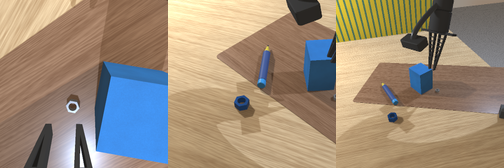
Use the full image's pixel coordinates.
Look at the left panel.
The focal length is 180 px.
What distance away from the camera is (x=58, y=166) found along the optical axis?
0.217 m

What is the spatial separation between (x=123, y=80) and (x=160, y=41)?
3.75 inches

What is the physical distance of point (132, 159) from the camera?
210mm

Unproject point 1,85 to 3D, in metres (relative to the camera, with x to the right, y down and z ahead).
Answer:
(-0.092, 0.002, 0.196)

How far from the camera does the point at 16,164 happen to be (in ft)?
0.719

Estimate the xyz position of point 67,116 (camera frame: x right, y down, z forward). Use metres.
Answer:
(-0.019, 0.036, 0.201)

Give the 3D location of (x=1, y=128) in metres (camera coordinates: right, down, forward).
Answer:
(-0.097, 0.052, 0.208)

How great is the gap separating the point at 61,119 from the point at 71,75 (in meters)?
0.052

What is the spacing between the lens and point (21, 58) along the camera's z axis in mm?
187

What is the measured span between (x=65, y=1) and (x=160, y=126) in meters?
0.139

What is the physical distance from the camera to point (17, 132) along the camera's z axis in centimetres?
20.9

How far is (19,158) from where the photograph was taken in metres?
0.217

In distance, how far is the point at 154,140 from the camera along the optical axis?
0.116 m

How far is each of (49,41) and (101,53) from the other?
0.180ft

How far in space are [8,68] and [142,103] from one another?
0.475 feet

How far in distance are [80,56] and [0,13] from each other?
9.1cm

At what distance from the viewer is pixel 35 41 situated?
7.18 inches

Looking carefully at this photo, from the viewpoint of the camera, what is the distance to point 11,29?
0.596 feet
